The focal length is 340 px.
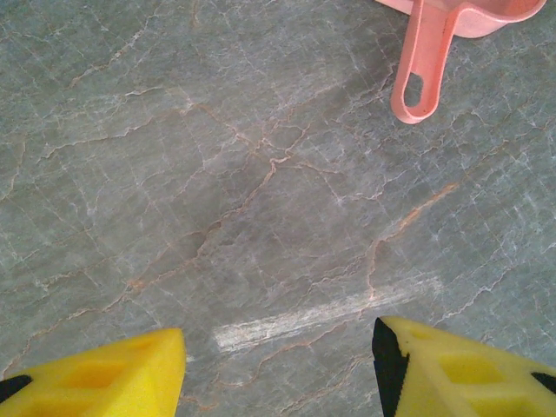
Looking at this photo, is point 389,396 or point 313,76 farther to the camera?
point 313,76

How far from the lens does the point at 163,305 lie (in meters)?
0.23

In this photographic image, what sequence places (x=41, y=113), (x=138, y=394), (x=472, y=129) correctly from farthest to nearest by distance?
(x=472, y=129) > (x=41, y=113) > (x=138, y=394)

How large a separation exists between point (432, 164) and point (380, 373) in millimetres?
200

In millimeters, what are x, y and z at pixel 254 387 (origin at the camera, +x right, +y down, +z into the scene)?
(-14, 129, 245)

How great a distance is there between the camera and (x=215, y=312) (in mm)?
237

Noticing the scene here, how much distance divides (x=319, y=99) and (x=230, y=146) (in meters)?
0.07

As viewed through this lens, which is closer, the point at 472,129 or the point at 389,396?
the point at 389,396

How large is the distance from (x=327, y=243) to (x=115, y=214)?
145 mm

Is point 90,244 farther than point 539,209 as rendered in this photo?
No

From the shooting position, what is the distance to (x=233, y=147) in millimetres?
228

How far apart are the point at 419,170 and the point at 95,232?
227mm

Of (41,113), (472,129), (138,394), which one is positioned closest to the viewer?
(138,394)

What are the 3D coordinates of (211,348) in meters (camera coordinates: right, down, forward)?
(-0.044, 0.098, 0.239)

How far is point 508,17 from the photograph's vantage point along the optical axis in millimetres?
209

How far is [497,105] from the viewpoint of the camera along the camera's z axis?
0.25m

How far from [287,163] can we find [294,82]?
0.178ft

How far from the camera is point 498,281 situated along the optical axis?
0.856 ft

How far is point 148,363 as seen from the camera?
0.235 ft

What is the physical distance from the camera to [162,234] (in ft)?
0.75

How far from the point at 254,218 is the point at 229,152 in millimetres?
47

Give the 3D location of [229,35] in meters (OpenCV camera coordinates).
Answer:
(-0.029, -0.114, 0.221)

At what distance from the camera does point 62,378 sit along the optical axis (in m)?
0.07
